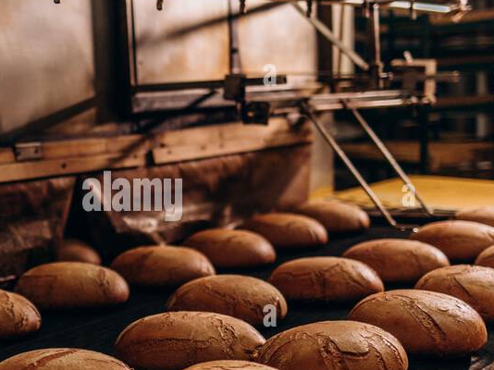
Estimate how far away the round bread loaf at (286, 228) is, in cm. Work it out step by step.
Endpoints: (245, 227), (327, 232)
Real size ~ 38.8 cm
Size in pixels = sqrt((327 - 245)**2 + (232 - 227)**2) = 82 px
Focal length ~ 1010 px
Depth = focal length * real size / size in pixels = 1010 * 38.8 / 82 = 477.9 cm
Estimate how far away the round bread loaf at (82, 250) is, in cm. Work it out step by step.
Endpoints: (56, 252), (100, 257)
Real size ~ 19.1 cm
Size in pixels = sqrt((100 - 56)**2 + (257 - 252)**2) = 44 px
Depth = focal length * real size / size in pixels = 1010 * 19.1 / 44 = 438.4 cm
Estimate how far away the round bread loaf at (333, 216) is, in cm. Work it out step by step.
Endpoints: (299, 205), (369, 227)
Real size ~ 37.1 cm
Size in pixels = sqrt((369 - 299)**2 + (227 - 205)**2) = 73 px
Depth = focal length * real size / size in pixels = 1010 * 37.1 / 73 = 513.3 cm
